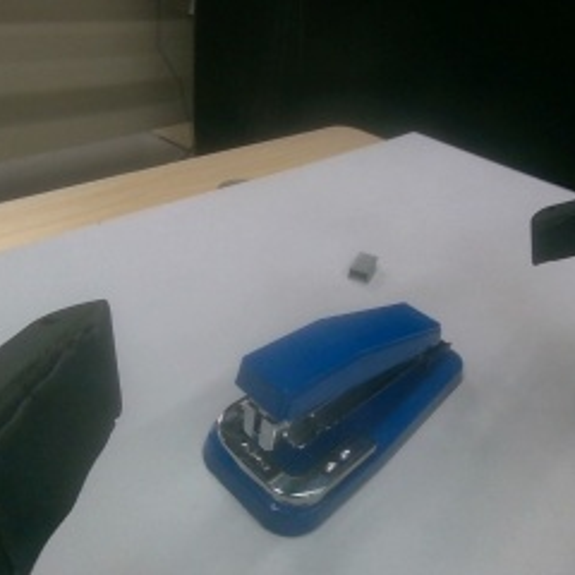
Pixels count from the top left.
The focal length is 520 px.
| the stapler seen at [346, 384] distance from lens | 19.2 cm |
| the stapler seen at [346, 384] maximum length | 11.2 cm |
